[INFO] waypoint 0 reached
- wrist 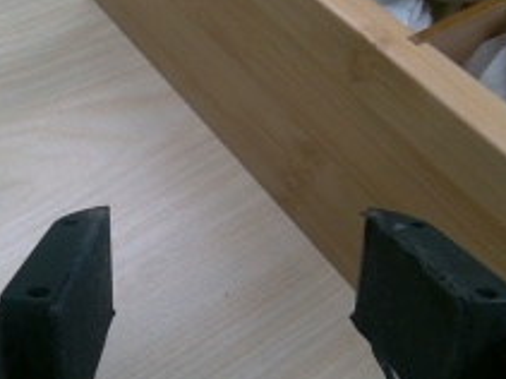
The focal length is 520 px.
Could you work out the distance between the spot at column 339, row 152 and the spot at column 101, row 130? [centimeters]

9.1 centimeters.

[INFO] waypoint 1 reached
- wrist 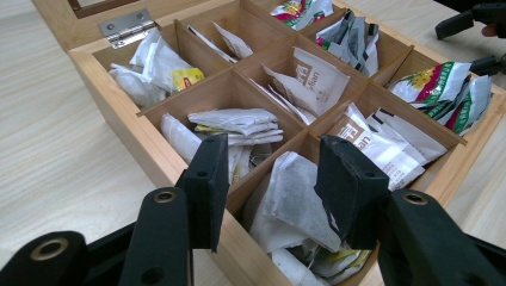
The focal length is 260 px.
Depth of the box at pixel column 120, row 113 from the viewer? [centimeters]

14.8 centimeters.

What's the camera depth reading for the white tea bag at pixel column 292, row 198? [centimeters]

12.4 centimeters.

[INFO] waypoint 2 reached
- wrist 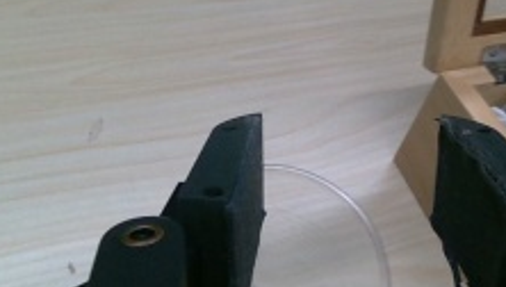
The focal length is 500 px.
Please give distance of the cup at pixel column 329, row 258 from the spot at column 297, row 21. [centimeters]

18.9 centimeters.

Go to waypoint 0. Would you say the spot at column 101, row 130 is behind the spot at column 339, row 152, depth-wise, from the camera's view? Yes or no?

Yes.

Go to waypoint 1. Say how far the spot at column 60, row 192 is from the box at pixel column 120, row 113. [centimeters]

9.9 centimeters.

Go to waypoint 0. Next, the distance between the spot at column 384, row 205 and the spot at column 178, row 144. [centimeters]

8.3 centimeters.

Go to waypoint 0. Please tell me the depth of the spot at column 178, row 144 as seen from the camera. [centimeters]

19.4 centimeters.

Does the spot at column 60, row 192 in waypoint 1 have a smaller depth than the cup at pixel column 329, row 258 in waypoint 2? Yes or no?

Yes.

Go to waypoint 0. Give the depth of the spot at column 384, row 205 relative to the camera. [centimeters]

14.5 centimeters.

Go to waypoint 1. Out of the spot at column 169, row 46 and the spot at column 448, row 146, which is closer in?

The spot at column 448, row 146.

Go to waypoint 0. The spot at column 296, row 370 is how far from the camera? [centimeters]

15.2 centimeters.

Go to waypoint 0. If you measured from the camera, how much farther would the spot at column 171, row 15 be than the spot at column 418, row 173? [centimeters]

5.9 centimeters.

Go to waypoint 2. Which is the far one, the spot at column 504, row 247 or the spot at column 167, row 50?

The spot at column 167, row 50.

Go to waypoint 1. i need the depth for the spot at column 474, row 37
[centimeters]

37.6 centimeters.

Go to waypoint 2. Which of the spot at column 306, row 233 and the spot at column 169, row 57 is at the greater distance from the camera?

The spot at column 169, row 57.

